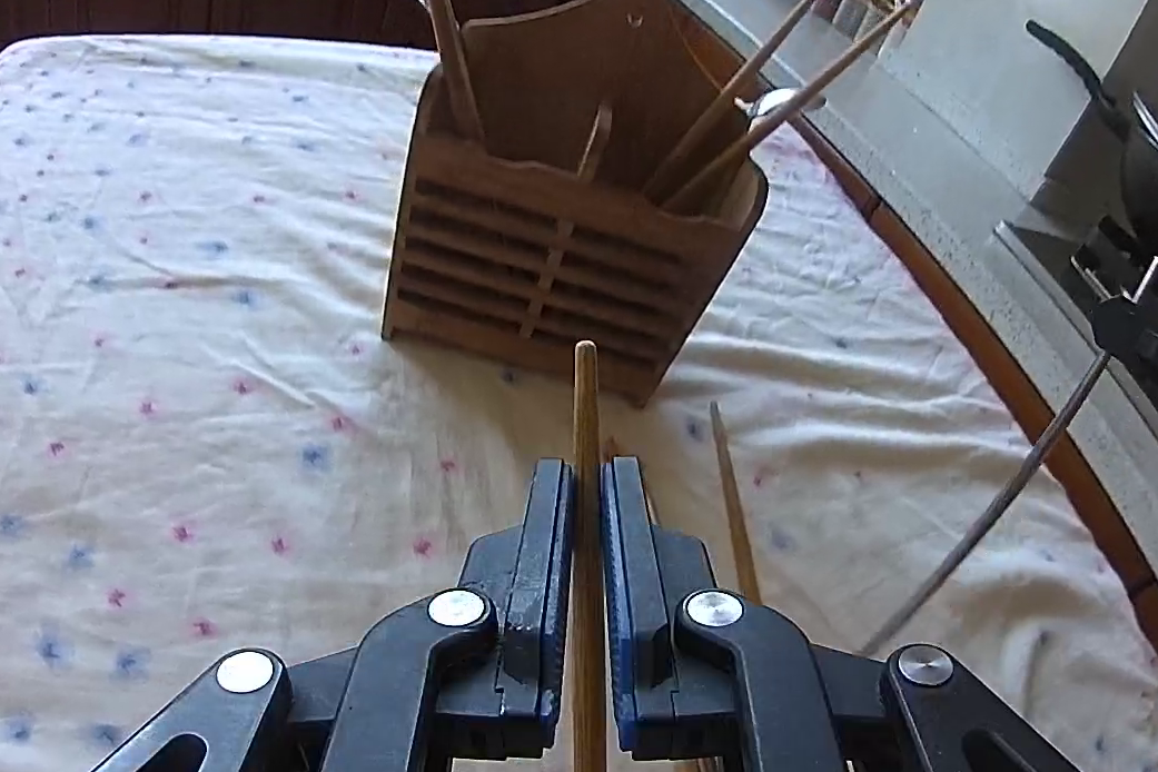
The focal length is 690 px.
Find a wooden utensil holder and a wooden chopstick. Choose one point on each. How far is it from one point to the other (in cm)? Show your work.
Wooden utensil holder: pixel (515, 263), depth ≈ 29.6 cm
Wooden chopstick: pixel (713, 107), depth ≈ 30.3 cm
Difference across the image ≈ 11.5 cm
Depth difference = 30.3 − 29.6 = 0.7 cm
Total distance = √(difference across the image² + depth difference²) = √(11.5² + 0.7²) = 11.5 cm
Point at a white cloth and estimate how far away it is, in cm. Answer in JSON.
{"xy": [114, 434], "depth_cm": 23.3}
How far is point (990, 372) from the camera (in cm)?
50.3
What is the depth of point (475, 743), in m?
0.063
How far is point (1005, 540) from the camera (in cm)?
36.0
